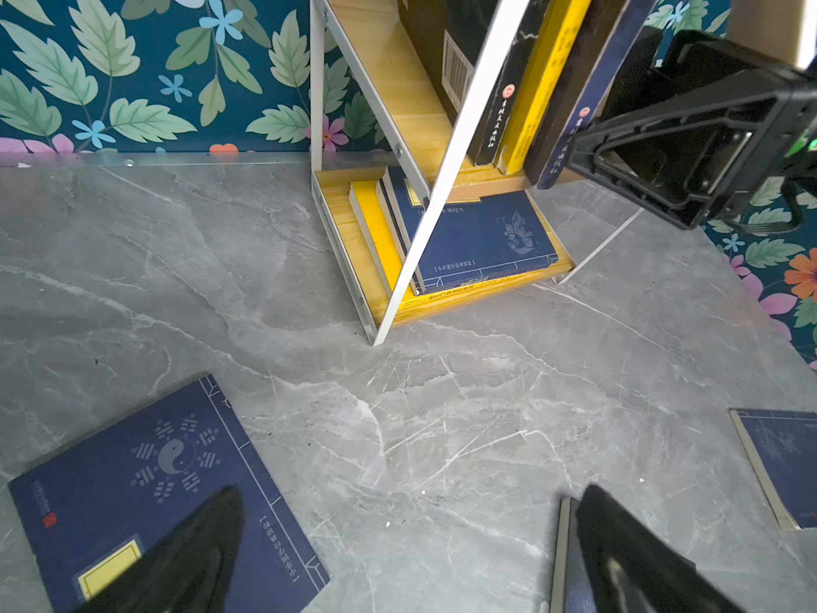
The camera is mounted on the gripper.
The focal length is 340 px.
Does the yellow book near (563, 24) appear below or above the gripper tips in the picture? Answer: Above
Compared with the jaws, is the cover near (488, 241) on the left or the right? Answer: right
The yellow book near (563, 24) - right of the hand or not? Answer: Yes
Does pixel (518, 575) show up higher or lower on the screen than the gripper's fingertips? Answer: Lower
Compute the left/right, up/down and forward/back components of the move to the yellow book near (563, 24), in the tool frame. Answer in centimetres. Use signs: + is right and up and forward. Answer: [6.6, 12.4, 11.6]
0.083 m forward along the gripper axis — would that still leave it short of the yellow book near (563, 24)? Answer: Yes
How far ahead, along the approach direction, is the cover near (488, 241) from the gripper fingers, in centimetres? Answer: 30.7
